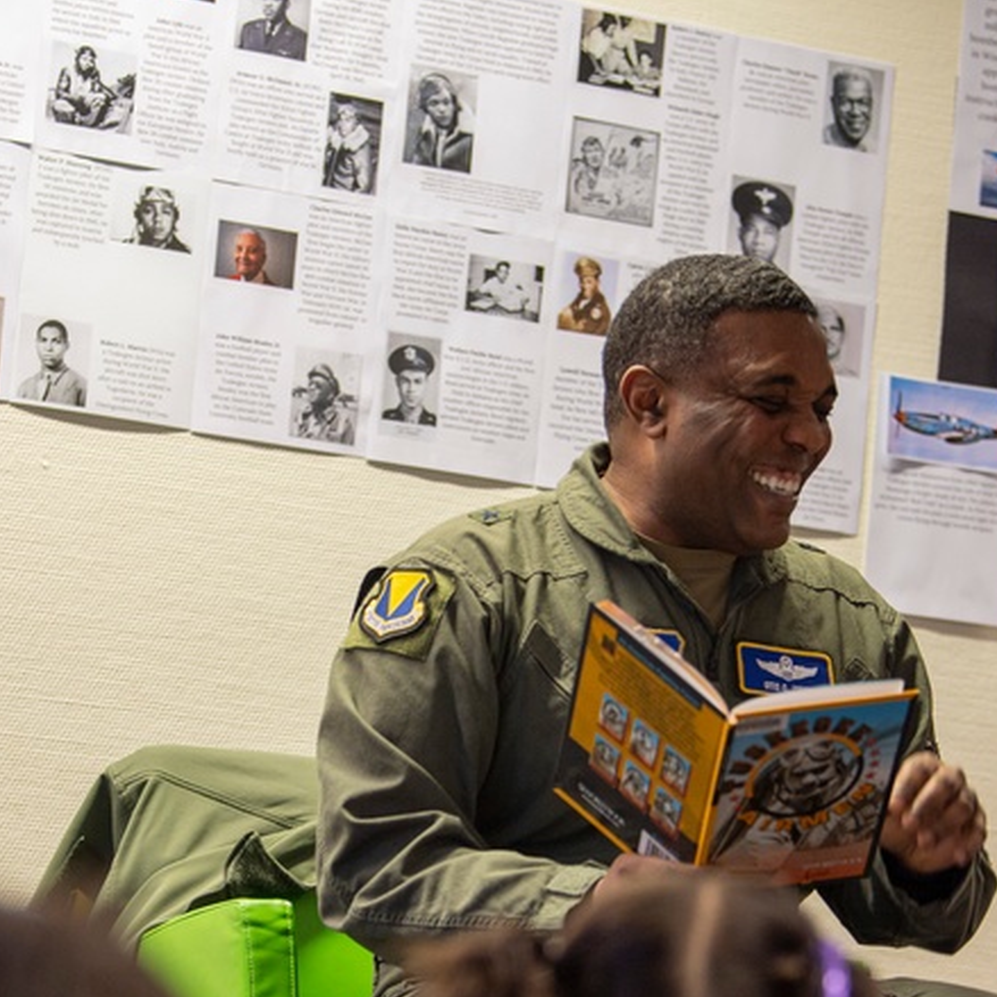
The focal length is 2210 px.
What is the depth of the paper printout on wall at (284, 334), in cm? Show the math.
Endpoints: (282, 192), (282, 445)
Real span ≈ 31.0 cm
Span in the image = 445 - 192 = 253 px
Depth = focal length · real span / span in the image = 2210 · 31.0 / 253 = 270.8 cm
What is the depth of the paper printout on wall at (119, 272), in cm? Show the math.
Endpoints: (107, 163), (107, 416)
Real span ≈ 30.2 cm
Span in the image = 416 - 163 = 253 px
Depth = focal length · real span / span in the image = 2210 · 30.2 / 253 = 263.8 cm
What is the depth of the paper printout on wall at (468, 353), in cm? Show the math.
Endpoints: (471, 227), (445, 472)
Real span ≈ 30.9 cm
Span in the image = √((471 - 445)² + (472 - 227)²) = 246 px
Depth = focal length · real span / span in the image = 2210 · 30.9 / 246 = 277.6 cm
